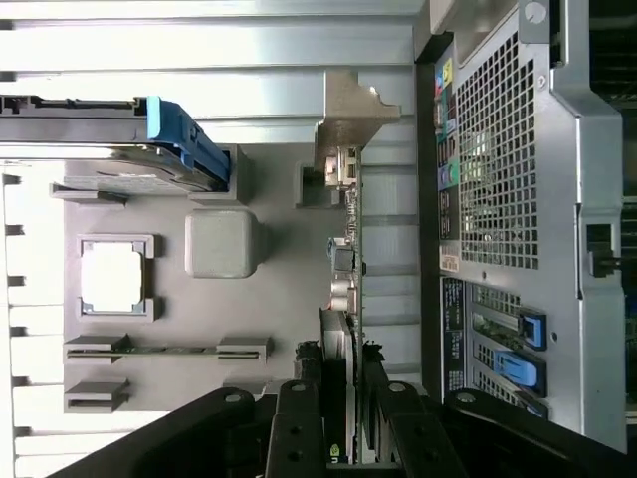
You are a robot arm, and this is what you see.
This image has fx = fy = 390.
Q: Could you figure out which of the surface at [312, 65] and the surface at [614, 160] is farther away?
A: the surface at [312, 65]
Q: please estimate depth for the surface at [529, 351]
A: 17.8 cm
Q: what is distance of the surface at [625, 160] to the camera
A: 29.3 cm
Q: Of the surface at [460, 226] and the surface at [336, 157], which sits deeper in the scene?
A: the surface at [460, 226]
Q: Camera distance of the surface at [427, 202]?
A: 29.4 cm
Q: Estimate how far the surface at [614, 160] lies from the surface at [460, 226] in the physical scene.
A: 11.5 cm
